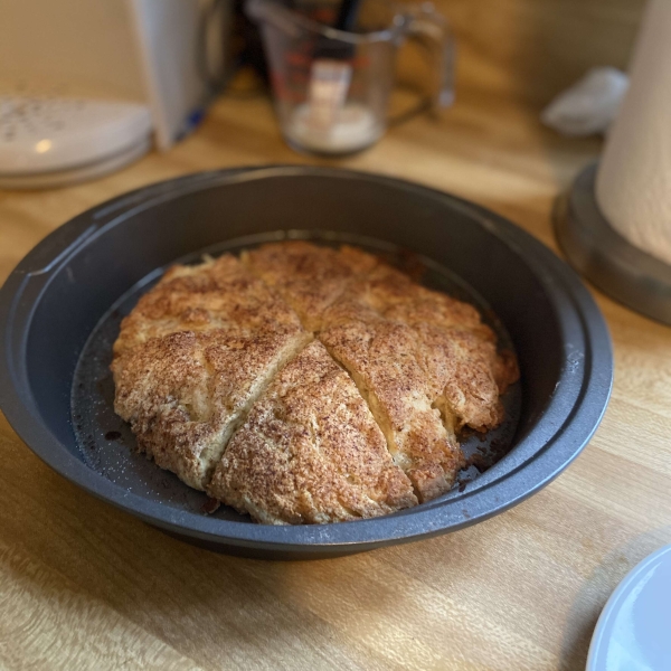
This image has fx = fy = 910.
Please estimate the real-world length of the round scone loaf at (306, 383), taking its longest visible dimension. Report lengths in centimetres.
17.5 cm
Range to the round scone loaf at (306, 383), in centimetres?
40.2 cm
